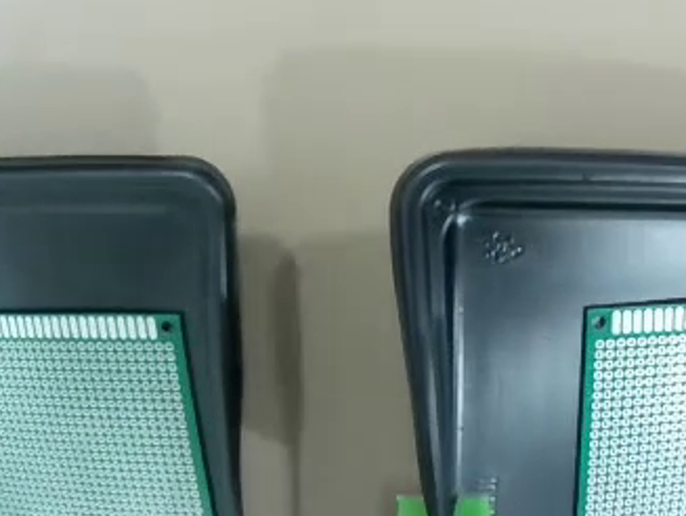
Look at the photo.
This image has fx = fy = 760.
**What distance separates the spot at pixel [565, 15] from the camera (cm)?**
14.4 cm

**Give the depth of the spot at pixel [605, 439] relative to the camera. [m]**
0.157 m

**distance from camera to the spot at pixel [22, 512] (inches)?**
7.6 in

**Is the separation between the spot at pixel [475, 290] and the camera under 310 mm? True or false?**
true

